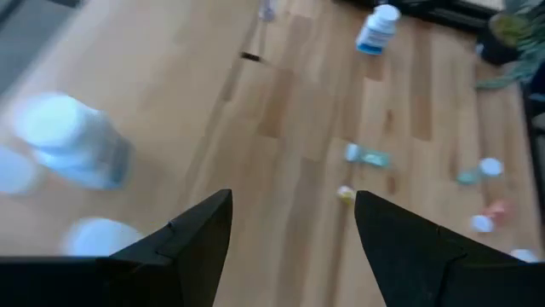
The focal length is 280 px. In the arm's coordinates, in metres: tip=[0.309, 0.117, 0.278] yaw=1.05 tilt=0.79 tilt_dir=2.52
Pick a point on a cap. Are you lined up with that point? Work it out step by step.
Cap: pixel (490, 166)
Where the gripper would land if it went straight down: (259, 259)
Gap right in the image ≈ 0.338 m
Gap up in the image ≈ 0.127 m
Image right, in the arm's axes = (cos(yaw), sin(yaw)) = (cos(1.05), sin(1.05)) = (0.498, 0.867)
Image up, in the arm's axes = (-sin(yaw), cos(yaw)) = (-0.867, 0.498)
Move = gap right × image right + gap up × image up = 0.338 × (0.498, 0.867) + 0.127 × (-0.867, 0.498) = (0.058, 0.356) m
Target = tip + move = (0.309, 0.117) + (0.058, 0.356) = (0.367, 0.473) m
Distance to move = √(0.058² + 0.356²) = 0.361 m
Lined up (within 0.02 m)? 0.361 ≥ 0.02, so no
